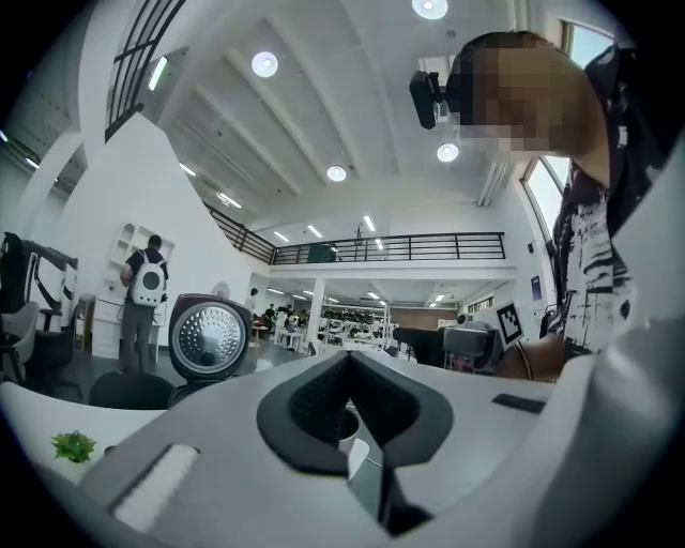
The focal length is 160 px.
The camera is separated from pixel (375,273) by 442 cm.
Seen from the camera, pixel (299,167) lies at a depth of 555 cm.
Relative to the camera, pixel (242,201) sits at a depth of 704 cm.
Ranking pixel (259,180) and pixel (453,258) by depth, the farther comes out as pixel (259,180).
From the lens, pixel (426,243) is about 428 cm away.
